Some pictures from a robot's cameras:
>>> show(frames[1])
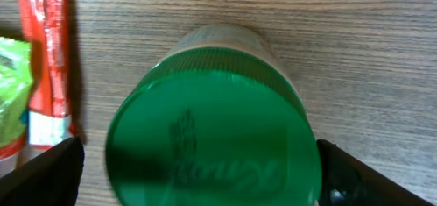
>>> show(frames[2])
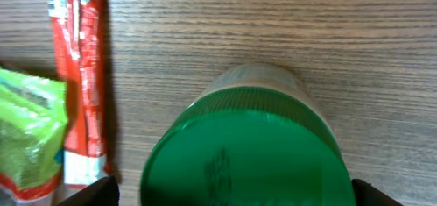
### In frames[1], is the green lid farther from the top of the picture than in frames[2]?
no

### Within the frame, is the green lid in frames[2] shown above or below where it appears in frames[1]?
below

